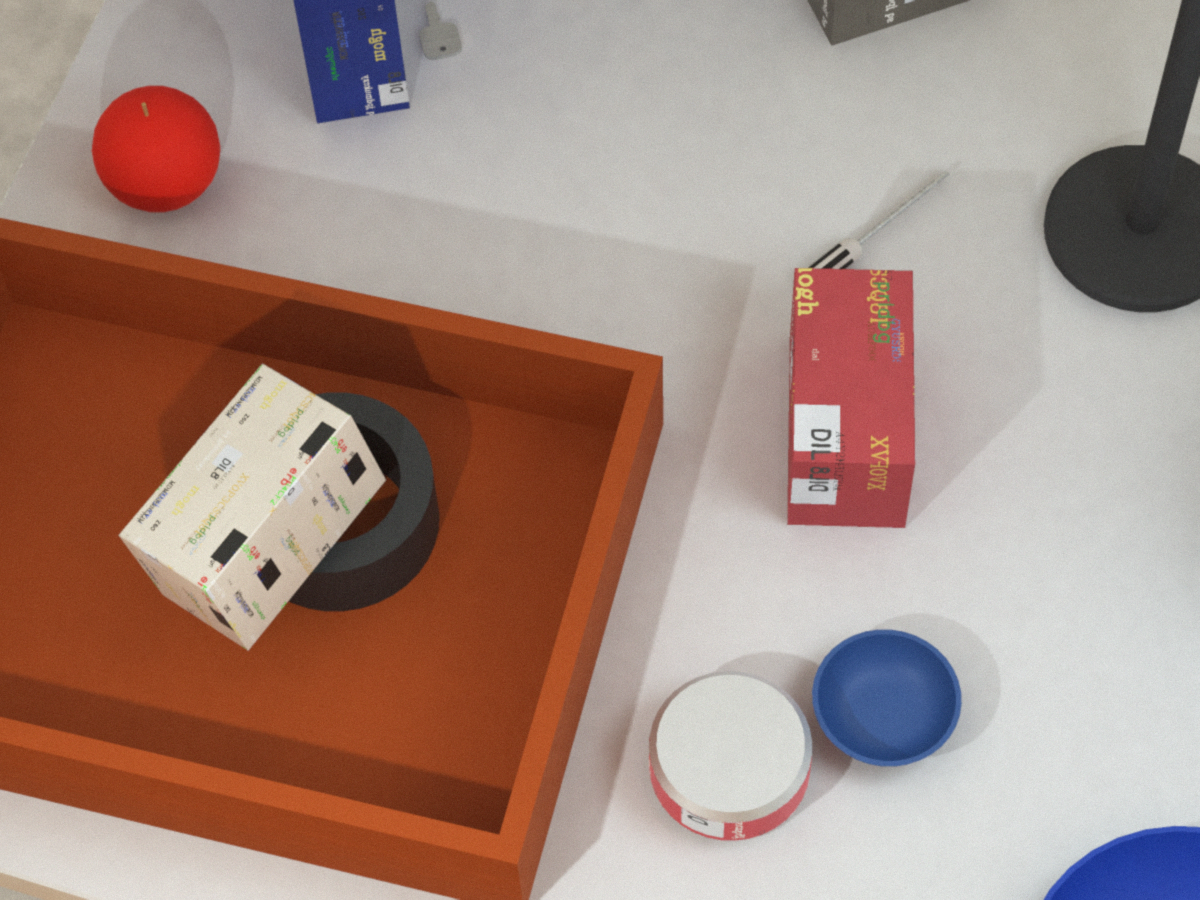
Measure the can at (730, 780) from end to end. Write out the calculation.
Physical size ≈ 8.8 cm
Edges: (730, 671), (730, 840)
Apparent size = 840 - 671 = 169 px
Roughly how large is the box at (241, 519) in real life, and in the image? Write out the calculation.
Physical size ≈ 13.4 cm
Edges: (175, 602), (334, 406)
Apparent size = √((334 - 175)² + (602 - 406)²) = 252 px
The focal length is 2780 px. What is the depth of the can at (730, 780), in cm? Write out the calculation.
Depth = focal length × physical size / apparent size = 2780 × 8.8 / 169 = 144.8 cm
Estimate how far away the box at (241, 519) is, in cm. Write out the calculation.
Depth = focal length × physical size / apparent size = 2780 × 13.4 / 252 = 147.8 cm
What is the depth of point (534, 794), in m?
1.390
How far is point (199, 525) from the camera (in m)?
1.413
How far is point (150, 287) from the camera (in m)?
1.564
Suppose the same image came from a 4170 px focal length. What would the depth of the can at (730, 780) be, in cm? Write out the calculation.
Depth = focal length × physical size / apparent size = 4170 × 8.8 / 169 = 217.1 cm
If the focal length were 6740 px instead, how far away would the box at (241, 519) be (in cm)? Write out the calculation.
Depth = focal length × physical size / apparent size = 6740 × 13.4 / 252 = 358.4 cm
